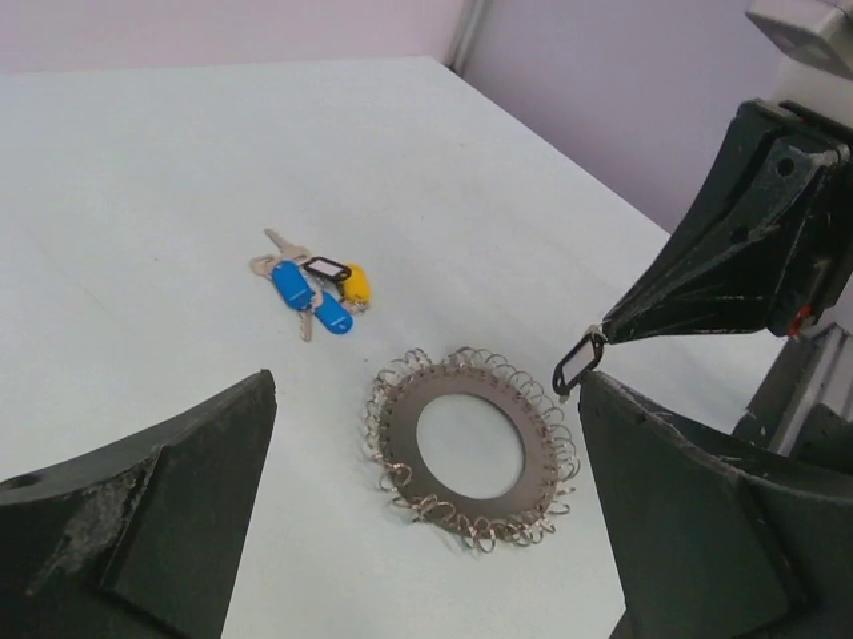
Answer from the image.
Taken left-right from the claw, the black-rimmed key tag at (327, 269) is located 9 cm to the left.
As far as I can tell, the black-rimmed key tag at (327, 269) is 44 cm from the camera.
